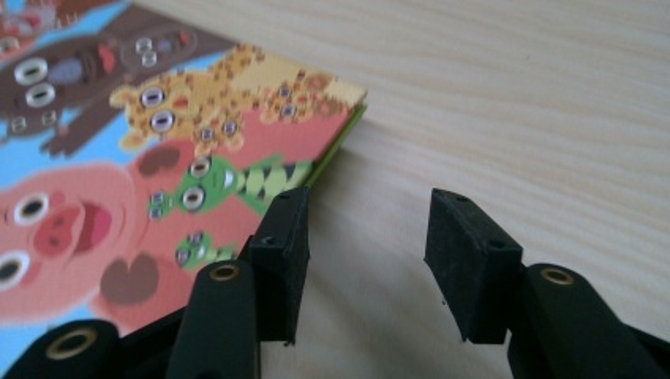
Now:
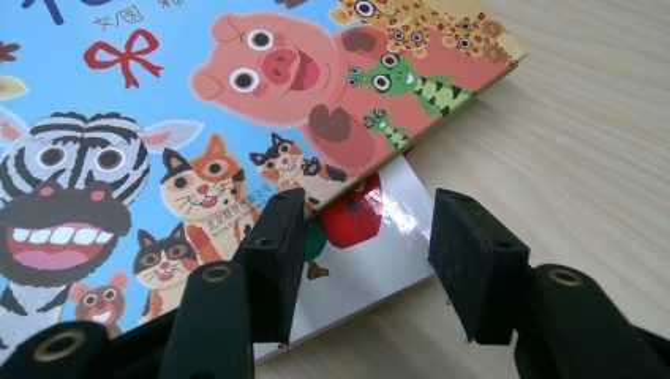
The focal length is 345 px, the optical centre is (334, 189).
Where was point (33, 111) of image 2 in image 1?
out of view
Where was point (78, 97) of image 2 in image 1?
out of view
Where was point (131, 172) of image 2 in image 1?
out of view
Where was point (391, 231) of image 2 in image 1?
hidden
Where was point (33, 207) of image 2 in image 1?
out of view
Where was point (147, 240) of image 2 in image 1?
out of view
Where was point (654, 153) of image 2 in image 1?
[478, 174]
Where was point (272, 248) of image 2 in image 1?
on the gripper
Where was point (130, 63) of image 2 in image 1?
out of view
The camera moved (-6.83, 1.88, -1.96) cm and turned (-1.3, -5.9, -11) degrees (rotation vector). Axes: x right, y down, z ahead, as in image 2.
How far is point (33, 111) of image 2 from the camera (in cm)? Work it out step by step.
Same point in image 1: out of view, so can't triangulate
Estimated depth ≈ 11.6 cm
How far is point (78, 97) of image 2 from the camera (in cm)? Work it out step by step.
Same point in image 1: out of view, so can't triangulate
Estimated depth ≈ 12.0 cm
